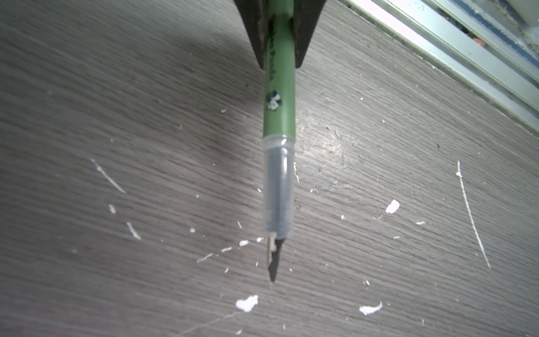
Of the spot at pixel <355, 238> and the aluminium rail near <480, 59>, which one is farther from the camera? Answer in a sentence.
Looking at the aluminium rail near <480, 59> and the spot at pixel <355, 238>, the one further back is the aluminium rail near <480, 59>.
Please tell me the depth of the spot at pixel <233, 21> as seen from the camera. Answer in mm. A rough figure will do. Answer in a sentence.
The spot at pixel <233, 21> sits 112 mm from the camera.
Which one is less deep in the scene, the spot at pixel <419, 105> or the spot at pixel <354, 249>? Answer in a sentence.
Depth-wise, of the spot at pixel <419, 105> and the spot at pixel <354, 249>, the nearer is the spot at pixel <354, 249>.
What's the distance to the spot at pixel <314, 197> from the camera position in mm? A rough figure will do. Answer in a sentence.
The z-distance from the camera to the spot at pixel <314, 197> is 113 mm.
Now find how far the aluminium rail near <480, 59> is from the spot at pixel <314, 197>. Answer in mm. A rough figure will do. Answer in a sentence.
The distance of the spot at pixel <314, 197> from the aluminium rail near <480, 59> is about 198 mm.
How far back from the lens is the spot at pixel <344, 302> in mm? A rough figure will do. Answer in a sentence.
The camera is separated from the spot at pixel <344, 302> by 110 mm.
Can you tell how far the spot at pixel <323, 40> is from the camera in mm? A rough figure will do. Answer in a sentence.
The spot at pixel <323, 40> appears at a camera distance of 128 mm.
